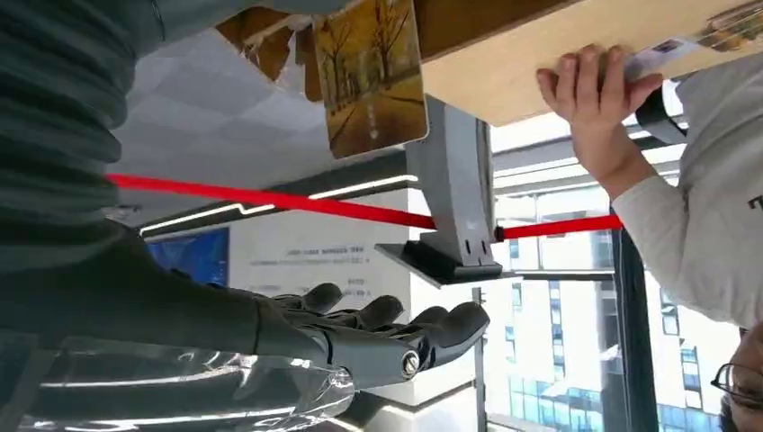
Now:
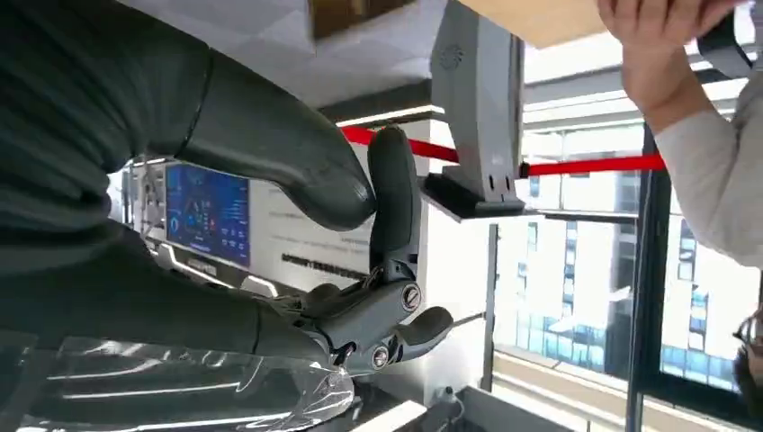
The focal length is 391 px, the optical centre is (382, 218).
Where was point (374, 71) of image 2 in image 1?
hidden
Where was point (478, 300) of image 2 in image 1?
[467, 369]
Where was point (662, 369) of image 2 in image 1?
[663, 430]
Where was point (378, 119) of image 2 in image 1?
[356, 189]
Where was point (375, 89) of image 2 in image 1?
[353, 162]
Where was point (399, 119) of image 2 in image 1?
[376, 188]
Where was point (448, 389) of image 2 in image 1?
out of view
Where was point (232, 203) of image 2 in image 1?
[211, 274]
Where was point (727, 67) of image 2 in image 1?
[663, 134]
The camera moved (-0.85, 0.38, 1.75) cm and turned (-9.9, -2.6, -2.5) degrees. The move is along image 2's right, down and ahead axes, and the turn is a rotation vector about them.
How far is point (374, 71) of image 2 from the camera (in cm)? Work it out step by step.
In image 1: hidden, so can't triangulate
Depth by eye: about 296.2 cm
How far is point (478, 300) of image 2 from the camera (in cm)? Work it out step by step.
In image 1: (467, 369)
Lens distortion: small
Corrected for the turn = (467, 369) rotated by (9.9, 2.6, 2.5) degrees = (476, 300)
Disparity in x = 476 - 478 = -2 px, too small to triangulate
Depth by eye: about 379.6 cm
